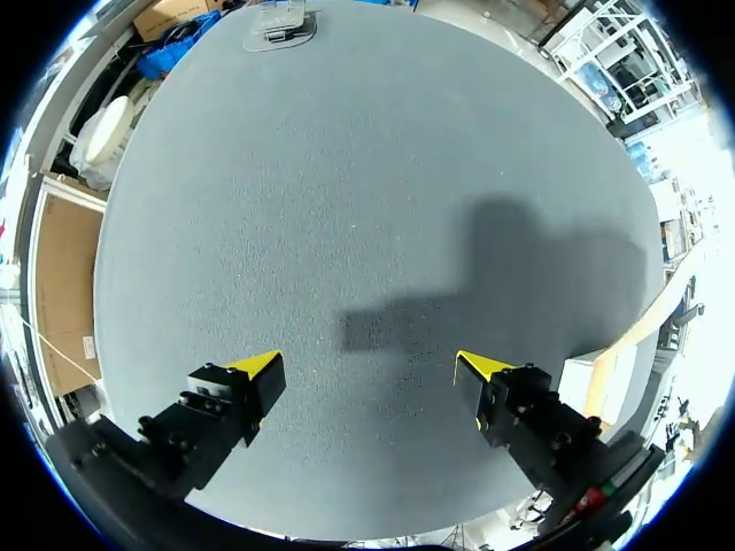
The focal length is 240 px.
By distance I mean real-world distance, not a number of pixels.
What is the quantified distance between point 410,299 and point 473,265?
0.186 feet

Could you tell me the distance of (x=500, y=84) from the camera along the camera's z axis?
19.8 cm

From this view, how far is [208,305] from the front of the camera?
14.1 cm

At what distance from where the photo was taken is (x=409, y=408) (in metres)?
0.160

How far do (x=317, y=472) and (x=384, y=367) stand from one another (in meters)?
0.114

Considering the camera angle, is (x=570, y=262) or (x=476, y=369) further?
(x=570, y=262)

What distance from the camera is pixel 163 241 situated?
13.6 centimetres

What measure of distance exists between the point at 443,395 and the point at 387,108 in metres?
0.237

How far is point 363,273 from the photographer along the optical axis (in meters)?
0.160

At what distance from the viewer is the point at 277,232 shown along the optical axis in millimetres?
152

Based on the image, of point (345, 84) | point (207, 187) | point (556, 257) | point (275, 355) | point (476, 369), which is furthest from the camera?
point (556, 257)

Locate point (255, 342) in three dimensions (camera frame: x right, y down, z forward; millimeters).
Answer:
(-77, 50, 146)

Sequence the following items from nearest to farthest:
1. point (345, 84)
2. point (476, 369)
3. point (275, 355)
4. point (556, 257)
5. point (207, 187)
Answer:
point (476, 369) < point (275, 355) < point (207, 187) < point (345, 84) < point (556, 257)

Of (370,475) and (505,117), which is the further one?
(505,117)

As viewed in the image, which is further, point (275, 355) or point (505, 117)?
point (505, 117)

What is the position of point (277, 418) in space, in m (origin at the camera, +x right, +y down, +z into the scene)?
(-0.068, 0.109, 0.144)

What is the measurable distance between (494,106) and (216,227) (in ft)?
0.939

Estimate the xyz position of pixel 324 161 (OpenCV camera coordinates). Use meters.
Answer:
(-0.033, -0.078, 0.160)

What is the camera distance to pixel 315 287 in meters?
0.155

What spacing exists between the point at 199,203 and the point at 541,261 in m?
0.293

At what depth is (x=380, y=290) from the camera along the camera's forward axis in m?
0.161

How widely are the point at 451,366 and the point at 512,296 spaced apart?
7.8 centimetres

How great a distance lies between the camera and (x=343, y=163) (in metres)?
0.162
